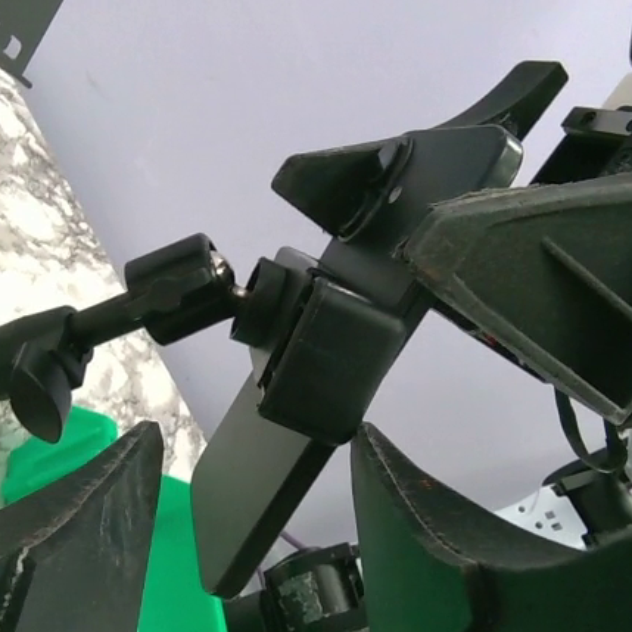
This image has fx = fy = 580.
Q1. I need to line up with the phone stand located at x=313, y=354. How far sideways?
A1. The arm's lateral step to align the jaws with the phone stand located at x=313, y=354 is 1.4 centimetres right.

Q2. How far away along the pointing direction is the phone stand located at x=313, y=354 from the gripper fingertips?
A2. Along where the gripper points, the separation between its tips and the phone stand located at x=313, y=354 is 0.6 centimetres.

